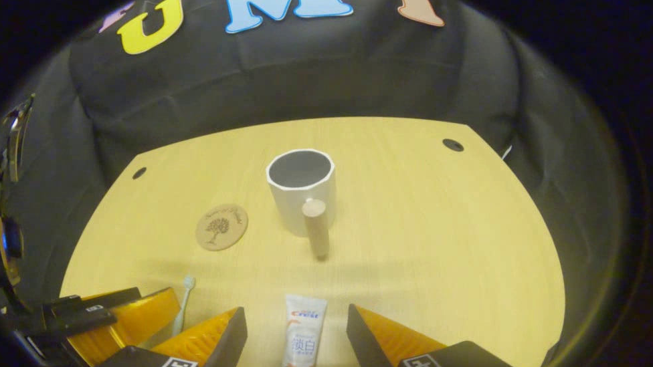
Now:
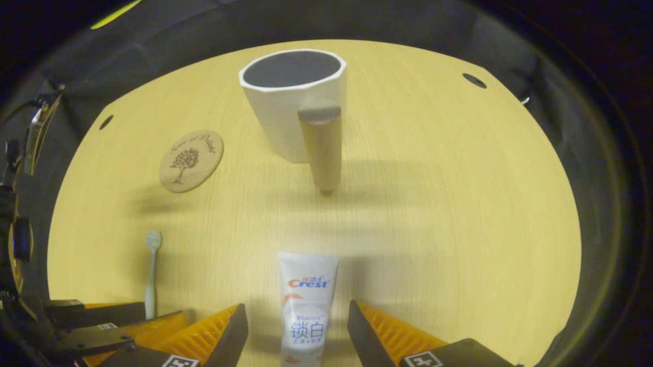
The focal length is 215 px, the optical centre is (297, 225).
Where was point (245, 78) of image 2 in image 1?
[269, 174]
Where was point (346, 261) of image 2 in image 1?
[334, 304]
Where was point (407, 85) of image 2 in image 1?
[390, 165]
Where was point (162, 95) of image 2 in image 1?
[194, 162]
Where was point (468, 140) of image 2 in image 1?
[436, 207]
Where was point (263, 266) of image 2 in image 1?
[274, 307]
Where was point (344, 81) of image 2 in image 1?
[333, 181]
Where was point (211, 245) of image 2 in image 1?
[236, 291]
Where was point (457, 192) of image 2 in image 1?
[421, 252]
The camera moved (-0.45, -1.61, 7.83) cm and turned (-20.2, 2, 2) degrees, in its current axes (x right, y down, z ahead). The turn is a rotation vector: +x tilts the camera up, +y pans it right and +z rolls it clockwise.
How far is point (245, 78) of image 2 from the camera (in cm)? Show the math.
In image 1: (269, 174)
Lens distortion: too large to triangulate
Estimated depth ≈ 12.0 cm
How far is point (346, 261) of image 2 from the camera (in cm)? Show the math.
In image 1: (334, 304)
Lens distortion: too large to triangulate
Estimated depth ≈ 16.6 cm
